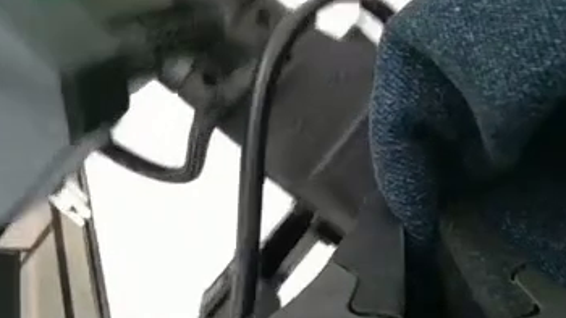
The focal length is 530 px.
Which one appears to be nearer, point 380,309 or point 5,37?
point 380,309

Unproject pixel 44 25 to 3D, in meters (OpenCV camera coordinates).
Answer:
(-0.049, -0.028, 0.116)

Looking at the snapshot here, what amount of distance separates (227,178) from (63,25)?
0.31 m

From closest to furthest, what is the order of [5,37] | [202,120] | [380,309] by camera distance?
[380,309] < [5,37] < [202,120]

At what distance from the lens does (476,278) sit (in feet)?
0.22

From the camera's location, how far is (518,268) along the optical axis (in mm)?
69

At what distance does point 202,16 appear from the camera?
0.17 m

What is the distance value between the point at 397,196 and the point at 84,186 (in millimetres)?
560

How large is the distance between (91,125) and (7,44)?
0.075 ft

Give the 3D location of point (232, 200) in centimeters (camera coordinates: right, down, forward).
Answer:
(-3.7, 3.2, 41.7)

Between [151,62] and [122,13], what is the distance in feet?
0.05

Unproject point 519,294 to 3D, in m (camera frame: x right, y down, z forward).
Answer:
(0.029, 0.017, 0.062)

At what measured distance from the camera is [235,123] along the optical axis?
0.19 metres

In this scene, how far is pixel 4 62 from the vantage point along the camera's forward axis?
117 millimetres

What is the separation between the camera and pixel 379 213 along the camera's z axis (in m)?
0.09

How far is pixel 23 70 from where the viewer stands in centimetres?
11.6

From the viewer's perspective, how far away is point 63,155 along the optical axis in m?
0.12

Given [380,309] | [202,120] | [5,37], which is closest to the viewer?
[380,309]

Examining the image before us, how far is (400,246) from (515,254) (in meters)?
0.02

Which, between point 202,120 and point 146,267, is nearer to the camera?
point 202,120

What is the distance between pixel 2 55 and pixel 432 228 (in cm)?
9.4

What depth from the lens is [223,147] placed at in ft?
1.44
